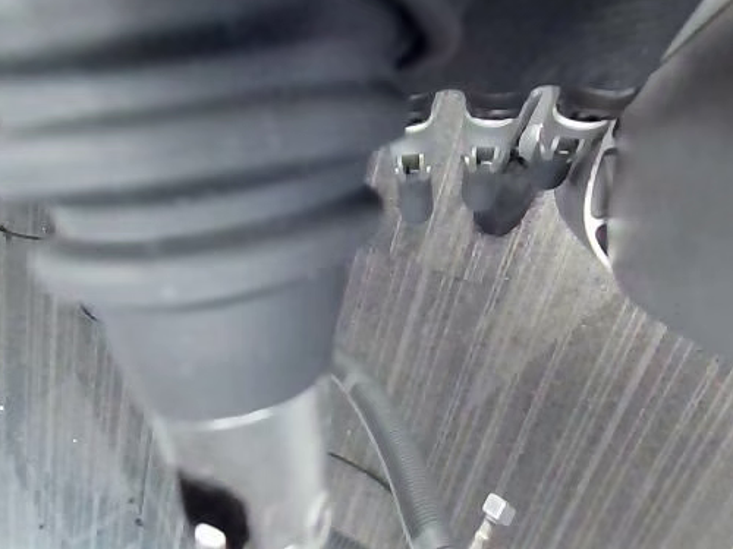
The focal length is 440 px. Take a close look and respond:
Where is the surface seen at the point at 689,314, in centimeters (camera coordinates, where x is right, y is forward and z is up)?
(7.5, 9.9, -0.9)

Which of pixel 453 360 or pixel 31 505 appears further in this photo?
pixel 31 505

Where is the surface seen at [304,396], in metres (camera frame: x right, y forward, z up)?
(-0.009, 0.068, -0.018)

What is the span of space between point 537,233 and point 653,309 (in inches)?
19.28

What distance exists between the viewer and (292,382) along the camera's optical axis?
65 millimetres

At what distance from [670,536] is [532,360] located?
349mm

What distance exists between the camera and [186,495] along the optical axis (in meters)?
0.07

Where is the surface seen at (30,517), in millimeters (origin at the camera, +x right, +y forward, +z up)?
(-734, 1015, -532)

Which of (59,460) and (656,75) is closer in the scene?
(656,75)

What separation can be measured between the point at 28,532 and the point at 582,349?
4.029 feet

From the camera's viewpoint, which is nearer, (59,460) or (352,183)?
(352,183)

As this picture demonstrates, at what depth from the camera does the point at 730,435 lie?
1.924 ft

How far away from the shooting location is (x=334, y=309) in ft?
0.22

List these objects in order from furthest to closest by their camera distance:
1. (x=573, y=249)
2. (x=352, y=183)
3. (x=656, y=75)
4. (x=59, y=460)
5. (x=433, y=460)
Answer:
(x=59, y=460) → (x=433, y=460) → (x=573, y=249) → (x=656, y=75) → (x=352, y=183)

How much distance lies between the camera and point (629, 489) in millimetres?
647

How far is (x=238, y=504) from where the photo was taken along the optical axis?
7.1 centimetres

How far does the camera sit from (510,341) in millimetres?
630

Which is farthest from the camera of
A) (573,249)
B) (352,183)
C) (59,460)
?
(59,460)

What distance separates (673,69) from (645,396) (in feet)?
2.10

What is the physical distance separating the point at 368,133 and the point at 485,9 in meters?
0.03

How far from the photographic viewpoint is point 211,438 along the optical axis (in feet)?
0.21

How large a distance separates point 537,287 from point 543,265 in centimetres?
3.2

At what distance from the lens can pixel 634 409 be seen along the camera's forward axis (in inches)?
24.04
